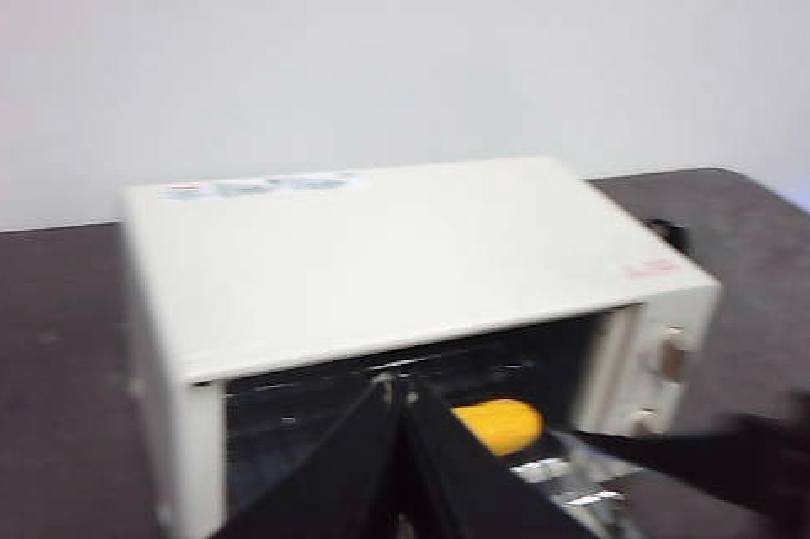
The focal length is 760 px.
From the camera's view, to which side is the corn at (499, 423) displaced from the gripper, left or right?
right
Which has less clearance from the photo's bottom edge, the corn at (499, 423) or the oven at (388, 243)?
the corn
